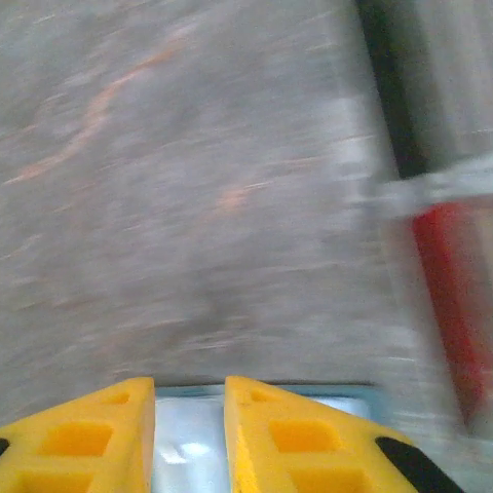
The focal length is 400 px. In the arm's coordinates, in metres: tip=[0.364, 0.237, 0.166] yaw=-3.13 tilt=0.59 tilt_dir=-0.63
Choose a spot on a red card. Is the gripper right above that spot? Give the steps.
Red card: pixel (446, 298)
Spot straight below the gripper: (314, 280)
Offset right in the picture ≈ 0.062 m
Offset up in the picture ≈ -0.003 m
Picture right, in the arm's axes = (cos(yaw), sin(yaw)) = (cos(-3.13), sin(-3.13)) = (-1.000, -0.012)
Picture up, in the arm's axes = (-sin(yaw), cos(yaw)) = (0.012, -1.000)
Move = offset right × picture right + offset up × picture up = 0.062 × (-1.000, -0.012) + (-0.003) × (0.012, -1.000) = (-0.062, 0.002) m
New position = tip + move = (0.364, 0.237) + (-0.062, 0.002) = (0.302, 0.239) m
Distance to move = √((-0.062)² + 0.002²) = 0.062 m
Lined up (within 0.02 m)? 0.062 ≥ 0.02, so no
